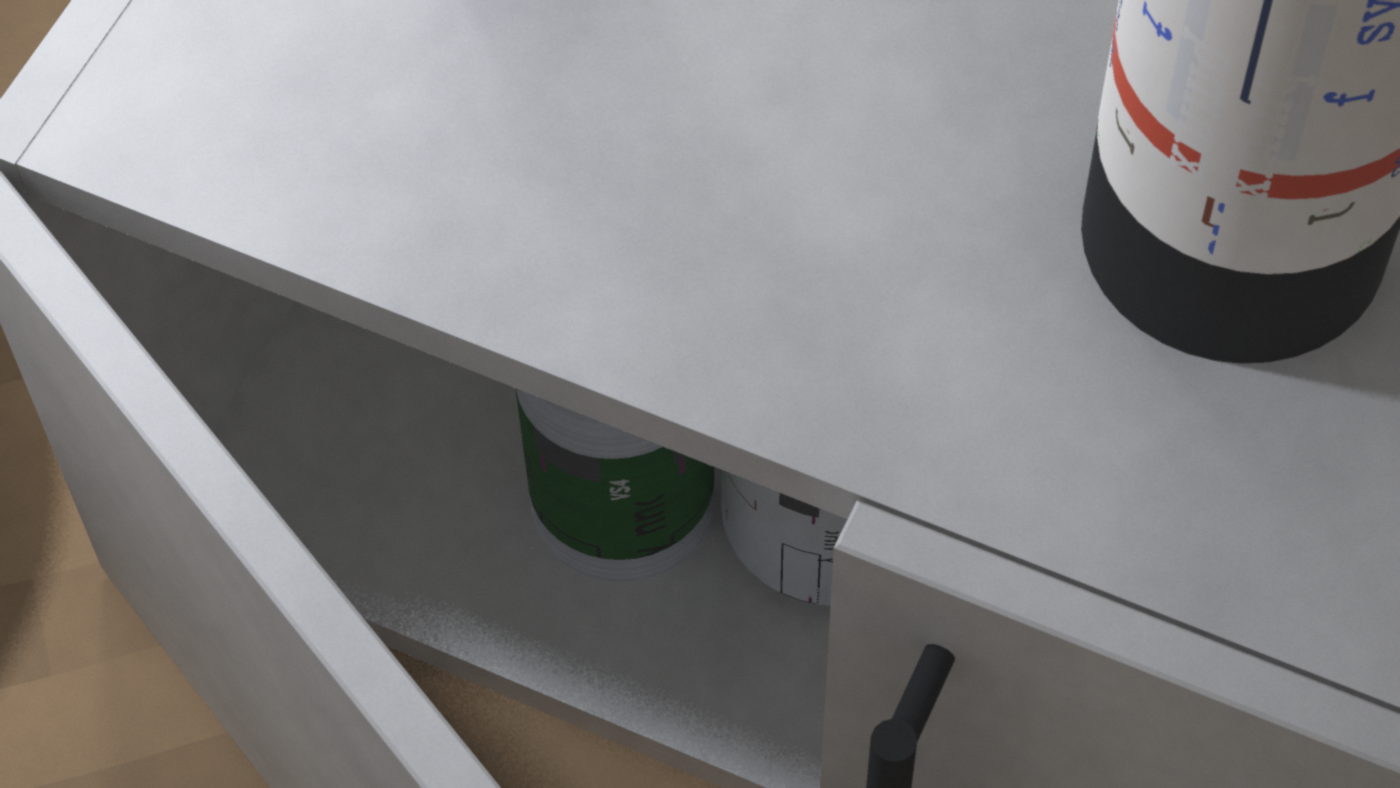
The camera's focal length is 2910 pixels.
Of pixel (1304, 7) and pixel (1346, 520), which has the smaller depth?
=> pixel (1304, 7)
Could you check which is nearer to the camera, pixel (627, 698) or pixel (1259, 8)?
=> pixel (1259, 8)
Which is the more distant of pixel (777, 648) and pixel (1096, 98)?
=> pixel (777, 648)
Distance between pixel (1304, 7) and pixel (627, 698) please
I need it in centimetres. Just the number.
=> 36.6
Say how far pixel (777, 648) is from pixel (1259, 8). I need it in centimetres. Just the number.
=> 34.4
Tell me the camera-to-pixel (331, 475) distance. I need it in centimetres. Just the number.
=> 92.1
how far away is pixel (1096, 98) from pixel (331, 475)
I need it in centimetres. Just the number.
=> 29.7
